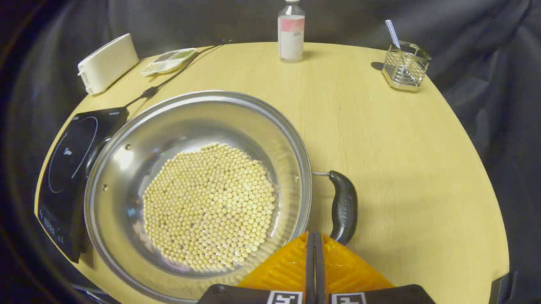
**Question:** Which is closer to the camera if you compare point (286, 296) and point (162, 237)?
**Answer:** point (286, 296)

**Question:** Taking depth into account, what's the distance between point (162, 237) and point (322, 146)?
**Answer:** 25.5 cm

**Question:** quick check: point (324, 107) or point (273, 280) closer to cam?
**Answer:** point (273, 280)

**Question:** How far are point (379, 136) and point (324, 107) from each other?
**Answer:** 11.1 cm

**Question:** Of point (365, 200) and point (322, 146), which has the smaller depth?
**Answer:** point (365, 200)

